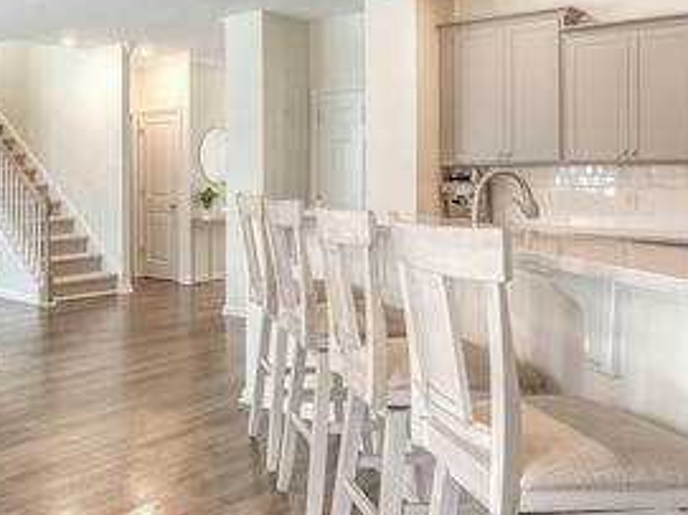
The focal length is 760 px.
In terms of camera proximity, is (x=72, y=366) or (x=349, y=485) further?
(x=72, y=366)

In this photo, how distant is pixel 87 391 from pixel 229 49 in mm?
3597

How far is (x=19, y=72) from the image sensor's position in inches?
361

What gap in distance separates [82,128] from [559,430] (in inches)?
306

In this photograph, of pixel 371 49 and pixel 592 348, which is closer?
pixel 592 348

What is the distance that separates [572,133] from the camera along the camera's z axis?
5550 mm

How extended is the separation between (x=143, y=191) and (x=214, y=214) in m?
1.03

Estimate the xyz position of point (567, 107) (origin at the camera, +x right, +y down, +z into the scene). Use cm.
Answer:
(147, -105, 556)

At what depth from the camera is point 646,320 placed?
6.61ft

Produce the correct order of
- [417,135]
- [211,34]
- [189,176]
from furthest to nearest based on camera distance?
[189,176]
[211,34]
[417,135]

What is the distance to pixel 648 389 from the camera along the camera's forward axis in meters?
2.00

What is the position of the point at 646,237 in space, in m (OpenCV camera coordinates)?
(1.77, -0.15, 5.11)

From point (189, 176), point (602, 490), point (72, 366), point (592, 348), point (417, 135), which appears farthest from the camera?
point (189, 176)

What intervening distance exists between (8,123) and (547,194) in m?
6.67

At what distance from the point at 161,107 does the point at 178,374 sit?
5069mm

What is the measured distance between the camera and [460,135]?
5.92 m

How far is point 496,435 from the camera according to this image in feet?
4.96

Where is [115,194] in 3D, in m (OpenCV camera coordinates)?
(-2.56, -0.70, 8.17)

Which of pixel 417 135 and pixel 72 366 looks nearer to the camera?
pixel 72 366

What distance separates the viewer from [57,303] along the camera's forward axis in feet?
24.1

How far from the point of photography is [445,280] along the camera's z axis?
1570mm

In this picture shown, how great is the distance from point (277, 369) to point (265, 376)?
40cm

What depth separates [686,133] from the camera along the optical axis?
5.23 metres
